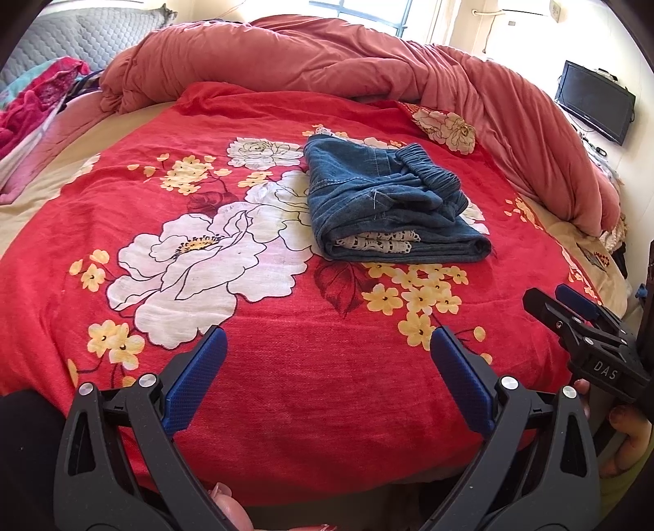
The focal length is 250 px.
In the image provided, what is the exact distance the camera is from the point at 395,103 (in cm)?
50.9

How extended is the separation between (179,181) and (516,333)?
0.373m

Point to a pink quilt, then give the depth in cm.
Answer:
[327,57], 48.3 cm

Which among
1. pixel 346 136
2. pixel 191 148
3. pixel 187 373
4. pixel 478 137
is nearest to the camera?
pixel 187 373

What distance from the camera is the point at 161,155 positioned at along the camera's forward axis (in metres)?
0.269

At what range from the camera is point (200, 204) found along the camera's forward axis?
22.0cm

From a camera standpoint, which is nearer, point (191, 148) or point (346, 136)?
point (191, 148)

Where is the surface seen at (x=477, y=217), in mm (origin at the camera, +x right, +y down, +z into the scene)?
(216, -63, 311)

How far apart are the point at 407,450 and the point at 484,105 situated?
0.772 m

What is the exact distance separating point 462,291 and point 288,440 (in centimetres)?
17.0

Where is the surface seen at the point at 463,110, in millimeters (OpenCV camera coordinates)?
(372, -409, 516)

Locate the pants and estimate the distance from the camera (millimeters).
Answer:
(388, 204), 179 millimeters

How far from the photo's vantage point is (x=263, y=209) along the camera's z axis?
222mm

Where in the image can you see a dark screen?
(595, 106)

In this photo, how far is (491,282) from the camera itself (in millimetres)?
204

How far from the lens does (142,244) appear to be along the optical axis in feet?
0.541

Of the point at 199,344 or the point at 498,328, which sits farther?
the point at 498,328

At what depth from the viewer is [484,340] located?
0.508 ft

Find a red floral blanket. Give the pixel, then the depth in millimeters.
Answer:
(286, 388), 118 millimeters

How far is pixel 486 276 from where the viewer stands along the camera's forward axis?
0.209 m

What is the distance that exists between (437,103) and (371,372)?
0.658 metres
